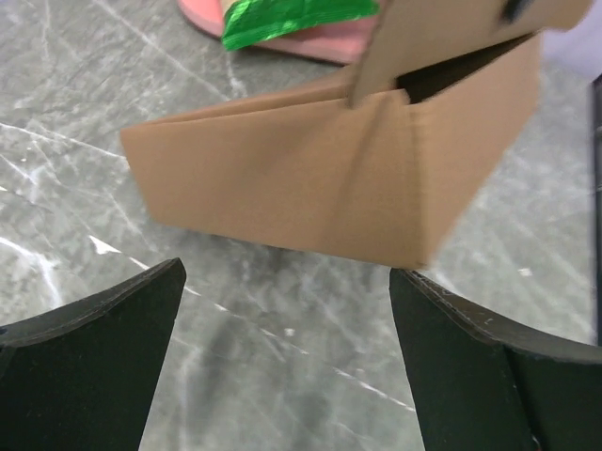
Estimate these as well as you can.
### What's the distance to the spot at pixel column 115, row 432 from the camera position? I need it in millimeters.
97

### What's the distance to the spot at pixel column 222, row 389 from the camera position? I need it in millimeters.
255

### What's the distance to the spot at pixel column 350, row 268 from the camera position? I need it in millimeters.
323

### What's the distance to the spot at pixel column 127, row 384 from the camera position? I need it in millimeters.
104

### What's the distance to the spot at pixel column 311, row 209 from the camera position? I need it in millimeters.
151

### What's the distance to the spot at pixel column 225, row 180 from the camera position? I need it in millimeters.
177

